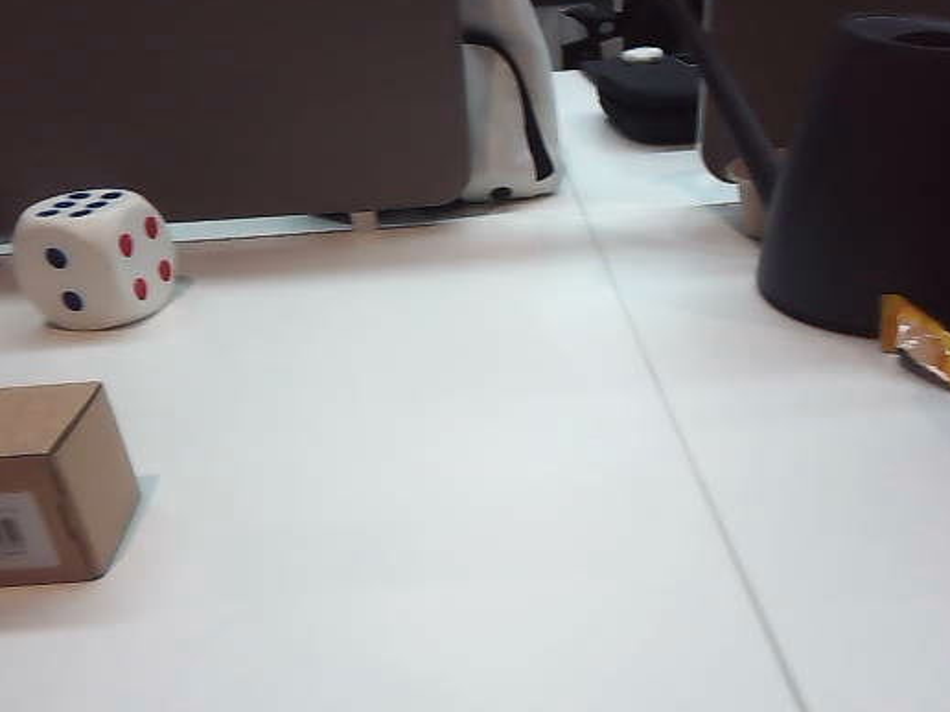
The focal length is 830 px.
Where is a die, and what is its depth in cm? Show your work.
Location: (91, 251)
Edge pixels: (93, 190), (93, 328)
Apparent span = 328 - 190 = 138 px
Actual span ~ 10.2 cm
Distance from the camera = focal length * actual span / apparent span = 830 * 10.2 / 138 = 61.3 cm
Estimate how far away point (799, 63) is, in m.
0.668
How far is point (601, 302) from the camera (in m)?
0.587
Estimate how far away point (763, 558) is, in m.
0.353
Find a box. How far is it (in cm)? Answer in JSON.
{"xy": [10, 486], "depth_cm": 34.5}
